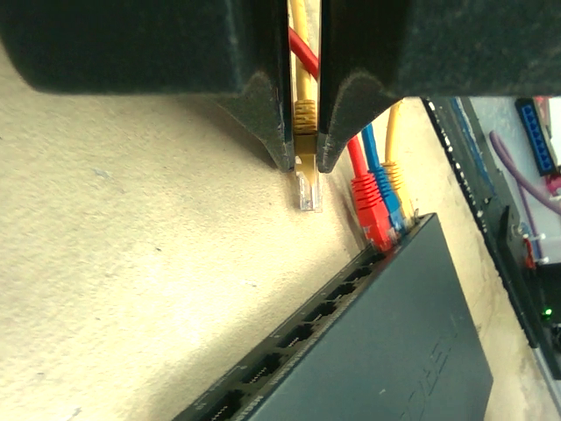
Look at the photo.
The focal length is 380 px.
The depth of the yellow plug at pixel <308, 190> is 15 centimeters.
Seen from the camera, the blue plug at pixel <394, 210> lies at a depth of 18 centimeters.
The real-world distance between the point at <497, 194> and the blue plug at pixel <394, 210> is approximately 27 centimeters.
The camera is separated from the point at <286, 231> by 15 centimeters.
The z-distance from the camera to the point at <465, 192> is 33 centimeters.
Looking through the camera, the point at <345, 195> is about 18 centimeters away.
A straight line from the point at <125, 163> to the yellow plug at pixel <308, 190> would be 7 centimeters long.
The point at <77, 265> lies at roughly 9 centimeters from the camera.
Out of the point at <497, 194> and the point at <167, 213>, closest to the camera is the point at <167, 213>.
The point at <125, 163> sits 10 centimeters from the camera.
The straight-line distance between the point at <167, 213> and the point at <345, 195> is 10 centimeters.
